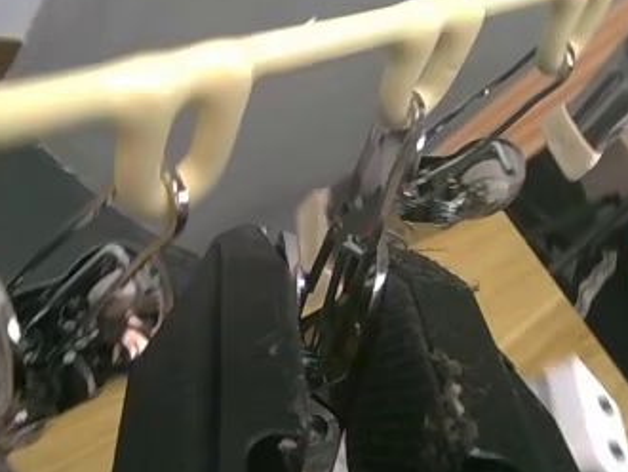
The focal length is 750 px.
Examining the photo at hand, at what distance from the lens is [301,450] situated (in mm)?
64

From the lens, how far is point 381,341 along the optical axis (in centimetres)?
8.2

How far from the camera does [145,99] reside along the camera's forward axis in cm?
7.1

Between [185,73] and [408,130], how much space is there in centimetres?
3.2

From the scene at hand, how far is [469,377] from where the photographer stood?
0.07 m

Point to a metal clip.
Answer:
(394, 170)

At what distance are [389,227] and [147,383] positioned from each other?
0.127 ft

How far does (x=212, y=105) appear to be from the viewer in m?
0.08

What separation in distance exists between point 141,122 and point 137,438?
0.03m

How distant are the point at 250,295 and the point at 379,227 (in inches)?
0.84

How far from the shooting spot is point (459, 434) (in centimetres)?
6.6

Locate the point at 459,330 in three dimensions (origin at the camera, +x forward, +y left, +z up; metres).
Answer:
(0.077, -0.014, -0.009)

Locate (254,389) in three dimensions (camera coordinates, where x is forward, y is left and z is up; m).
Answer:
(0.066, 0.005, -0.013)

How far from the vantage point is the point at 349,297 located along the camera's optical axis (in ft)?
0.29

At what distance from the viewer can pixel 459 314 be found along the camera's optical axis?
7.9 centimetres

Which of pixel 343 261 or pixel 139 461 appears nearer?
pixel 139 461
